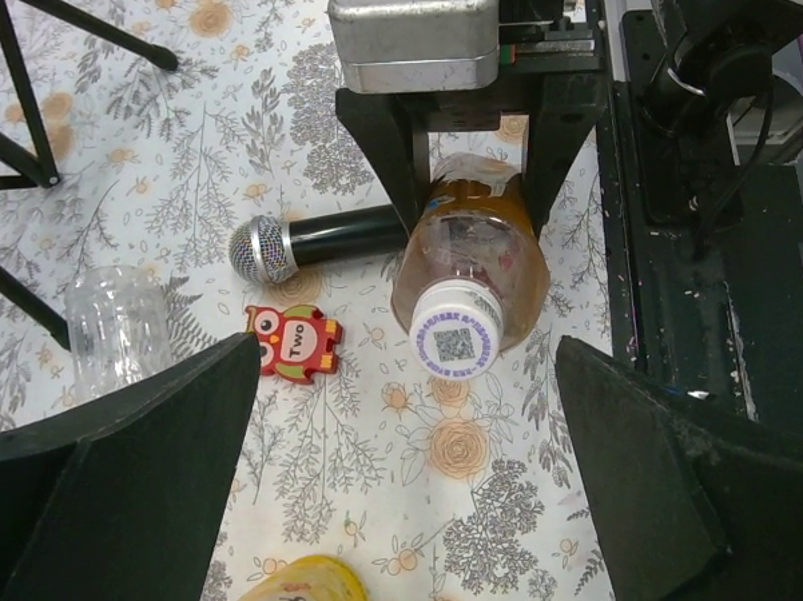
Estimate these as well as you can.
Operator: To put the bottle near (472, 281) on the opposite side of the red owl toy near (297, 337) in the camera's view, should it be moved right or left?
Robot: left
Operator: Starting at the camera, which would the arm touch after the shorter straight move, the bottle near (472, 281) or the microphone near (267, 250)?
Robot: the bottle
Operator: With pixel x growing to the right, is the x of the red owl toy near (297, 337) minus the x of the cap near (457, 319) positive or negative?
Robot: negative
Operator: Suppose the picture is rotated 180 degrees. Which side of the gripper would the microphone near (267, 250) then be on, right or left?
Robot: right
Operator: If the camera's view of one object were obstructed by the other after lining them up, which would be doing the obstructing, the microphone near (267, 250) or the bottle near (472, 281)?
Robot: the bottle
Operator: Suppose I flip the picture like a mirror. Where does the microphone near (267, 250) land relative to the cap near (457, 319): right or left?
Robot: right
